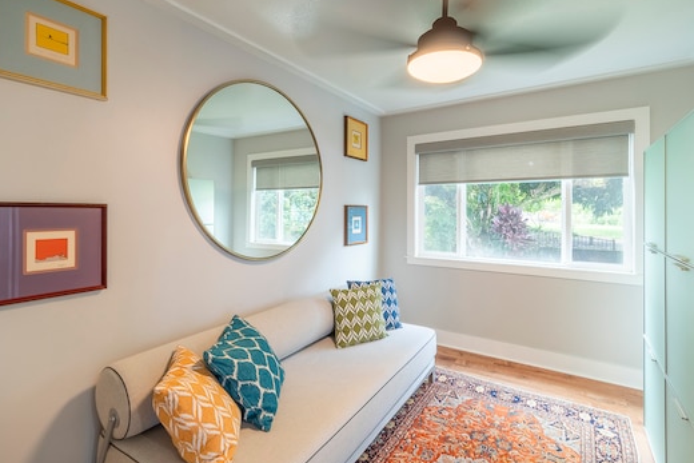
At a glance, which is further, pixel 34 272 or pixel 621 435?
pixel 621 435

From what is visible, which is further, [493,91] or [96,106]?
[493,91]

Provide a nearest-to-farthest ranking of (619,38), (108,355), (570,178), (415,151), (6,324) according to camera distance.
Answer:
(6,324)
(108,355)
(619,38)
(570,178)
(415,151)

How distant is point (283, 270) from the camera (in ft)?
8.88

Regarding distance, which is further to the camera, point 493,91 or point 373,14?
point 493,91

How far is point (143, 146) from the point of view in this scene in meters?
1.80

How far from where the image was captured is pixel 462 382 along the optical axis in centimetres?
290

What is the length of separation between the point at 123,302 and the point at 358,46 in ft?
6.80

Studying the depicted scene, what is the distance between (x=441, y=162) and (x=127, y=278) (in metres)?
2.96

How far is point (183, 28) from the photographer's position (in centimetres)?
194

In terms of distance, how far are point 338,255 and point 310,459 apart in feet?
6.46

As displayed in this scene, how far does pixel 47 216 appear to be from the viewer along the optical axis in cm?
147

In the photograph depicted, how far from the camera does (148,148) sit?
1827 millimetres

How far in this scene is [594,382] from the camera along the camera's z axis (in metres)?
2.92

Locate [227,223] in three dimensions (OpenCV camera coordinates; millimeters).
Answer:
(-789, -62, 2278)

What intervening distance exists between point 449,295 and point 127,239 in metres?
2.93

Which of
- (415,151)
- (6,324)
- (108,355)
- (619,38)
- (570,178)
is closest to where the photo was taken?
(6,324)

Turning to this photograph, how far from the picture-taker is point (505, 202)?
3345 mm

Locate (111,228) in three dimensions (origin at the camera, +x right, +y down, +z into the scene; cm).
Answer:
(-116, -2, 170)

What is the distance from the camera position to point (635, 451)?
6.96 feet

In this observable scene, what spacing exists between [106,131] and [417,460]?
95.3 inches

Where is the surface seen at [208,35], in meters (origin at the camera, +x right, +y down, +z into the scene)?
(-0.86, -1.23, 2.08)

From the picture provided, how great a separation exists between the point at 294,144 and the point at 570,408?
2853 millimetres
